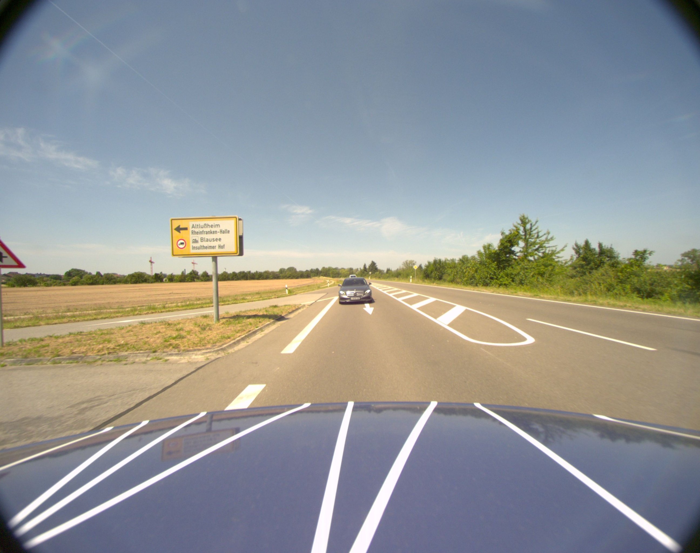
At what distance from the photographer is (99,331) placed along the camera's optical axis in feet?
30.1

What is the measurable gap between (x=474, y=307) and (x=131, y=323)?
15.4 metres

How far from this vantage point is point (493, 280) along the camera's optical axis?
916 inches

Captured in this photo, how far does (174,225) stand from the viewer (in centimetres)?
785

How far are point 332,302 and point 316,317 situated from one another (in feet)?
19.7

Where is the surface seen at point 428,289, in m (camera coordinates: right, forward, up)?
(7.31, 23.15, -0.94)

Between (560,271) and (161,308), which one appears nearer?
(161,308)

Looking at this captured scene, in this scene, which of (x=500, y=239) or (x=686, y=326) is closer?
(x=686, y=326)

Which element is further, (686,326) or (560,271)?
(560,271)

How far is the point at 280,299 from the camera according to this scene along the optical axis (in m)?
20.5

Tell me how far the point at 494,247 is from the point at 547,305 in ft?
51.9

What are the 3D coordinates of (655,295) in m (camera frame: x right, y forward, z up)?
(14.72, 11.90, -0.77)

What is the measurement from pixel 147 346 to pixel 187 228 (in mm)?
3715

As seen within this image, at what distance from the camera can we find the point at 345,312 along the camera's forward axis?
11267 mm

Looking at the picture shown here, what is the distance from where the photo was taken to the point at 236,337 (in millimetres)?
6757

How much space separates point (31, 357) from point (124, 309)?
17.7 meters

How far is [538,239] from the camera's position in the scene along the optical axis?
2360 centimetres

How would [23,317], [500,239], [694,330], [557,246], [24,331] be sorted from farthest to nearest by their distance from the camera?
[500,239]
[557,246]
[23,317]
[24,331]
[694,330]

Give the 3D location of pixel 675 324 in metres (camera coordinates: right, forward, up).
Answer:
(8.81, 6.69, -1.24)

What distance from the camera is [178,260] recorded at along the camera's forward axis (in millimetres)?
7980

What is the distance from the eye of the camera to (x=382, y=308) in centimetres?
1204

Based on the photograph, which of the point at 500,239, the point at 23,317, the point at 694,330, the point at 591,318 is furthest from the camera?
the point at 500,239

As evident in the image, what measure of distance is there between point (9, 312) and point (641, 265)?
41.6m
